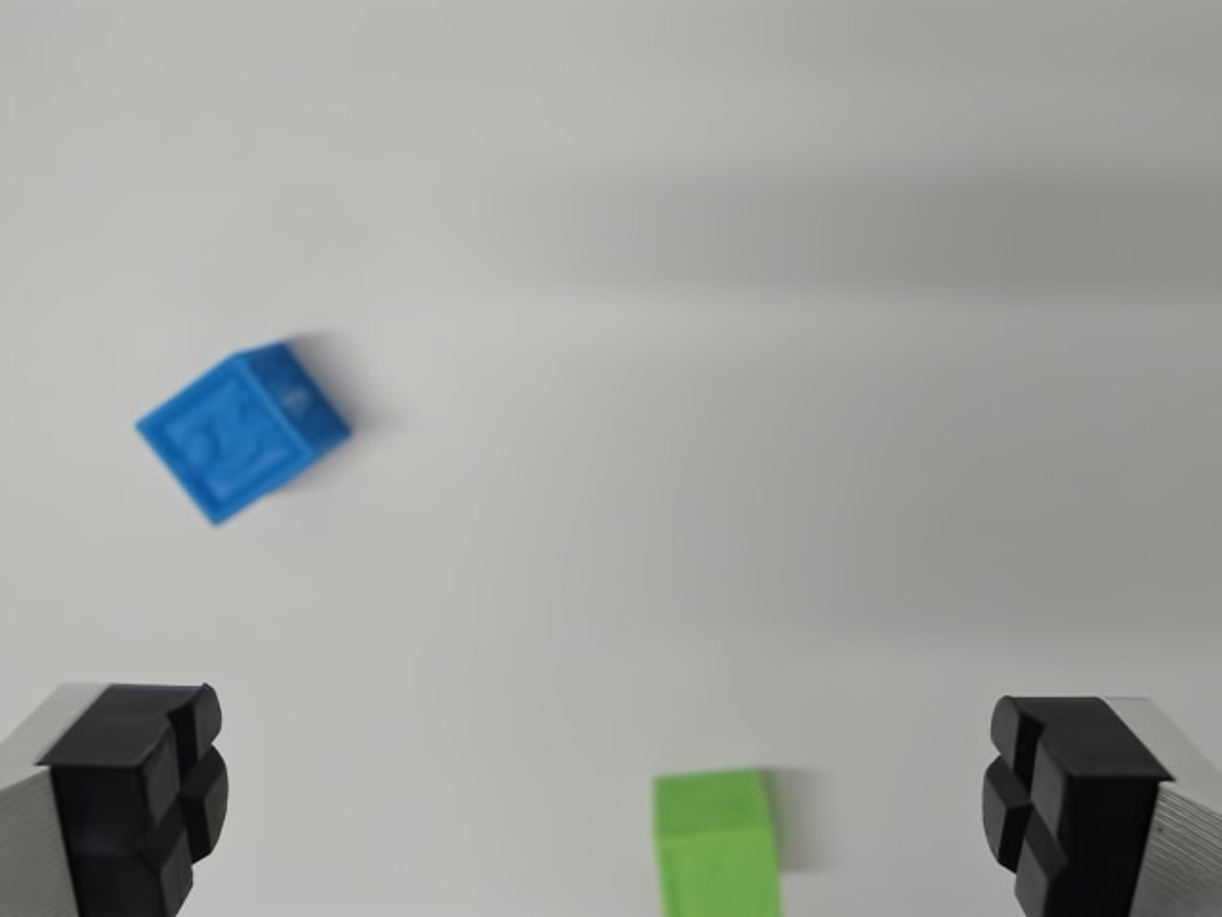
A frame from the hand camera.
To grasp the blue cube at (243, 430), the gripper must open about 73 mm.
From the blue cube at (243, 430) to the green cube at (718, 843) it is 276 mm.
The camera's distance to the plain white tabletop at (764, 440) comes out to 449 mm.
Judging by eye, the green cube at (718, 843) is 438 mm from the camera.
